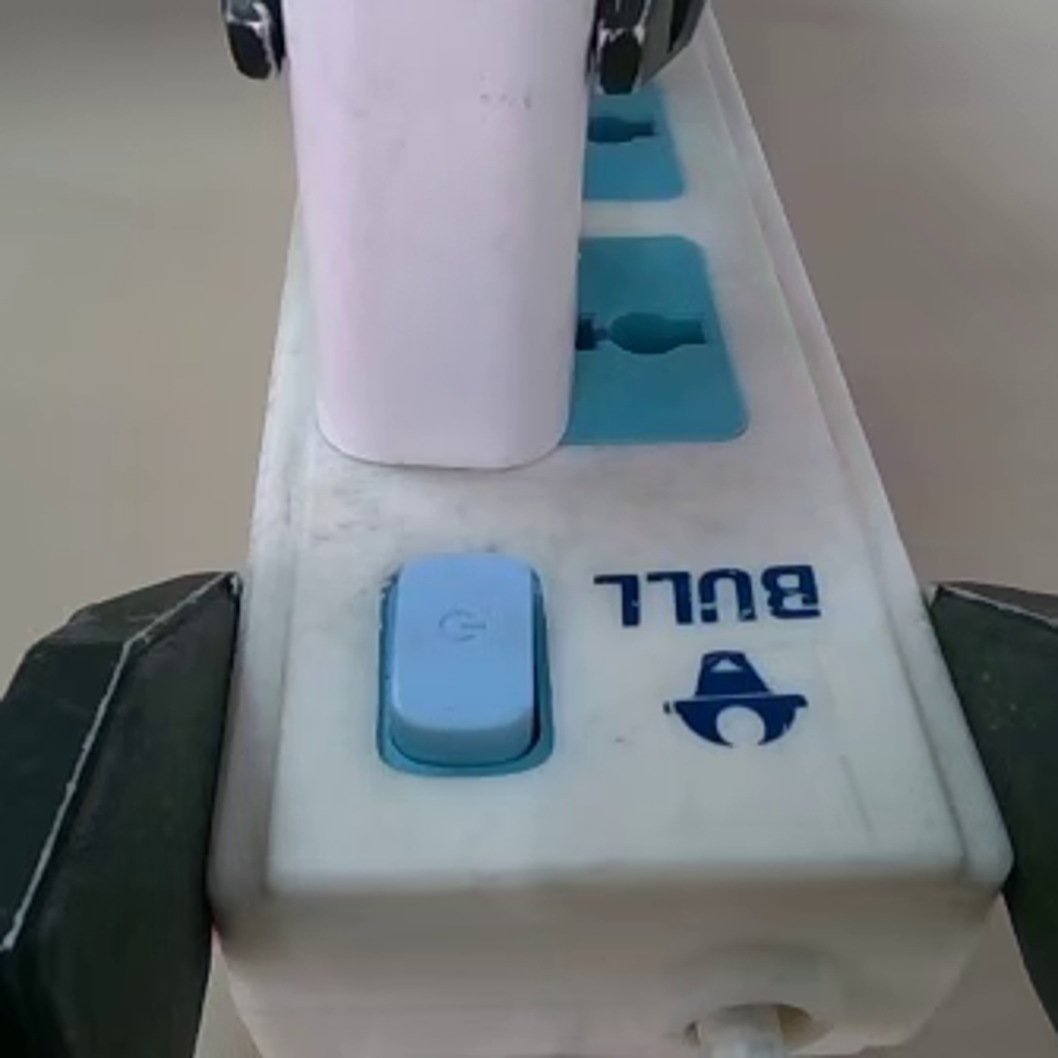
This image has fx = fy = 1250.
In the camera's view, which way would the power strip need to slide to line up with the blue switch: right or left? -> Left
Pulling a string tight with the blue switch as the anchor and the power strip as the far end, which way does it stretch in the image, right or left? -> Right
